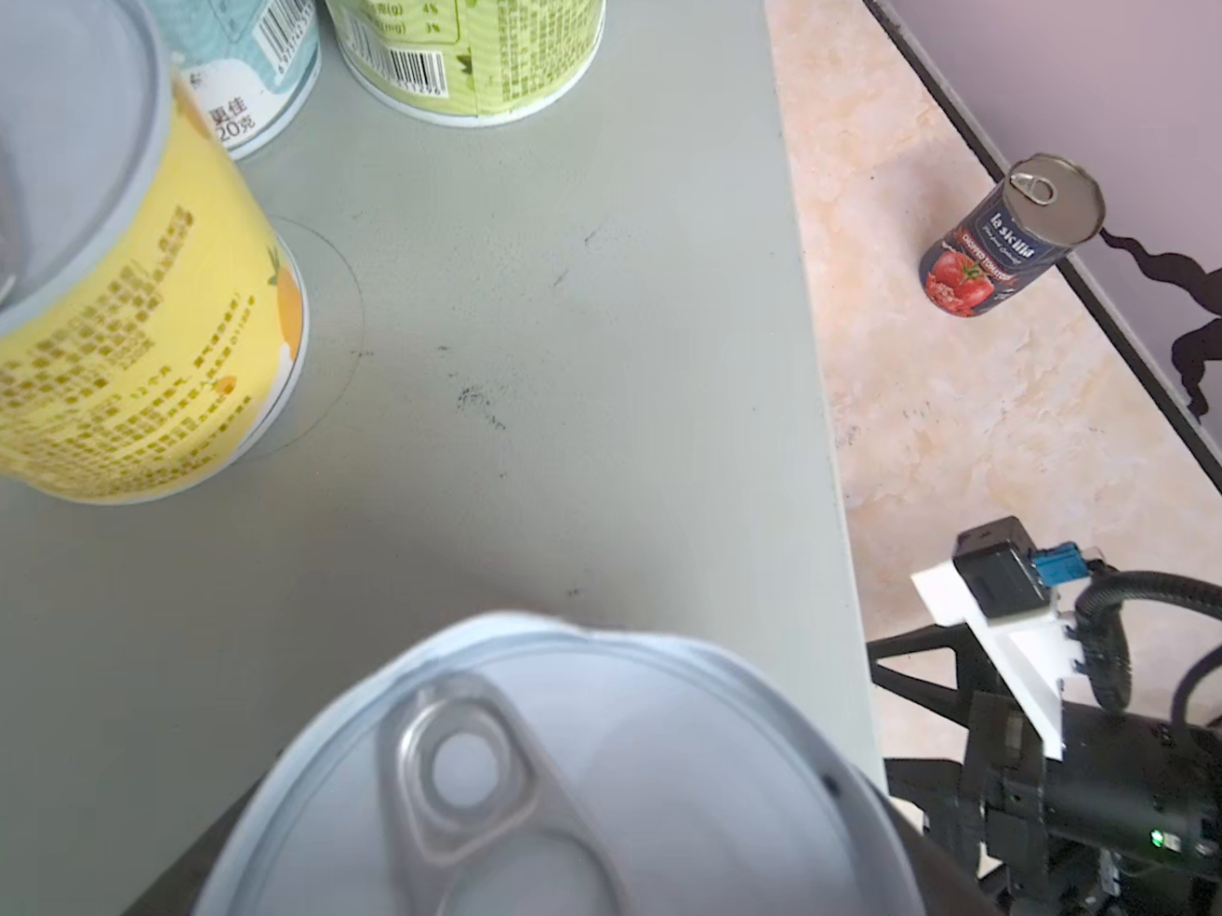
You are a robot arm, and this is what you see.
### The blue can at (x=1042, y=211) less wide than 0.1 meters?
Yep.

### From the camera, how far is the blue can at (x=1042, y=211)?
0.454 meters.

